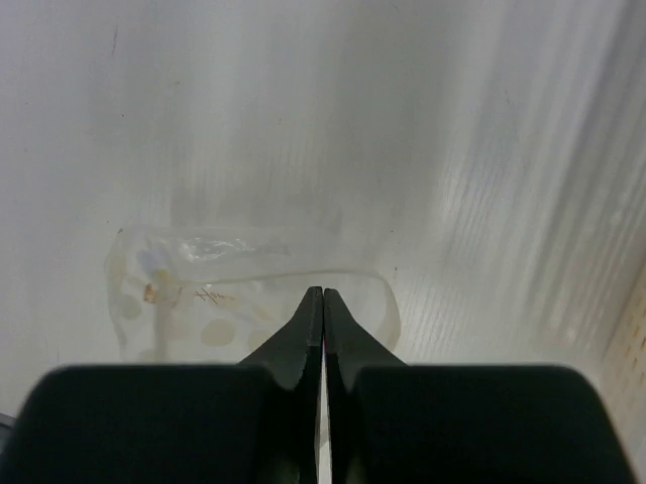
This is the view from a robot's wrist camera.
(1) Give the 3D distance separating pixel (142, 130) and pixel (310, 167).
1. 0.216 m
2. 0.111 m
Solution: 2.
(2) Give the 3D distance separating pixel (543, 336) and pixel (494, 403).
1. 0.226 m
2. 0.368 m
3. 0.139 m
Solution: 1.
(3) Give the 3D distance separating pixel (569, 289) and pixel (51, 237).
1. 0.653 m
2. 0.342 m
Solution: 2.
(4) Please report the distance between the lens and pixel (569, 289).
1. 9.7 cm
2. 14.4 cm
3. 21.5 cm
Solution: 3.
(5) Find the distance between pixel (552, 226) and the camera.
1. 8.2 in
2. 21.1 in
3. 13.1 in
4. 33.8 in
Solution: 1.
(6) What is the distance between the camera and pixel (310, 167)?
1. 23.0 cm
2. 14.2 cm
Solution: 1.
